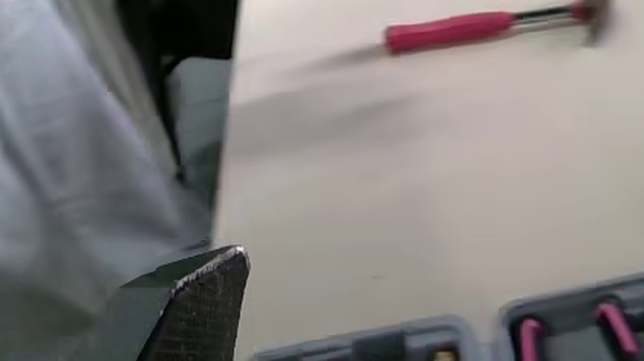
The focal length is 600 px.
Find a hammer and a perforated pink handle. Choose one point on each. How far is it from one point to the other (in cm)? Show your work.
Hammer: at (589, 11), depth: about 45.1 cm
Perforated pink handle: at (478, 26), depth: about 46.5 cm
Gap in the image plane: about 8.3 cm
Depth gap = 46.5 - 45.1 = 1.4 cm
Straight-line distance = sqrt(gap in the image plane^2 + depth gap^2) = sqrt(8.3^2 + 1.4^2) = 8.4 cm
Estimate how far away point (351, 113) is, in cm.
44.2
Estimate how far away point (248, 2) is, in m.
0.593
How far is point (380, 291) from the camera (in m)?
0.330
